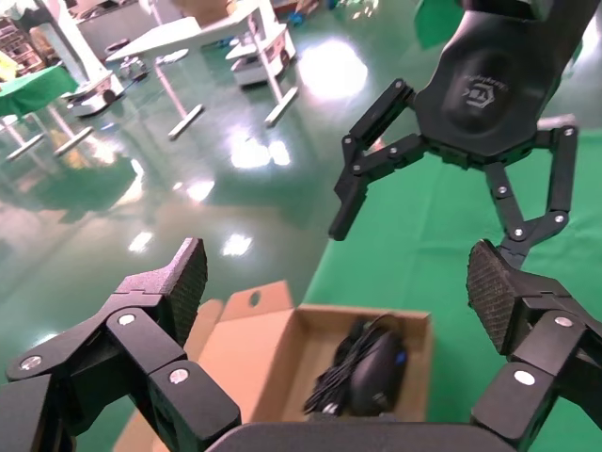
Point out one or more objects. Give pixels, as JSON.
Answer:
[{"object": "mouse", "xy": [374, 368]}]

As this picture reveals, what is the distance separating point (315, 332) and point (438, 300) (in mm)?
180

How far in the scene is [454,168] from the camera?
763mm

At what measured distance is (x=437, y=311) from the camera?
1.830 ft

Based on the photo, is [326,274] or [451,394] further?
[326,274]

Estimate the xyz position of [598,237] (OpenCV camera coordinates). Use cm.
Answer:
(41.5, 1.6, 55.5)

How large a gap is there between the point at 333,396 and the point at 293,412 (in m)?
0.090

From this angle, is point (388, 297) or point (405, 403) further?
point (388, 297)

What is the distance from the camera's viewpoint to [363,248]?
0.694 meters

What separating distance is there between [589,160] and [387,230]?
0.353 meters

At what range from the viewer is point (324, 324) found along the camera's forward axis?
1.852ft

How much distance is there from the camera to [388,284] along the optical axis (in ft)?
2.029

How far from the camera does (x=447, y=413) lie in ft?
1.495

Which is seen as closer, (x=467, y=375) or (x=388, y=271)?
(x=467, y=375)

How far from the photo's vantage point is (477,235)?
630 mm

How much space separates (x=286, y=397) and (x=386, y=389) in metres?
0.147

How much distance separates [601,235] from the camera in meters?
0.555

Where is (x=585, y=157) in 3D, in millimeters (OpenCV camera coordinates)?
(478, -115, 671)
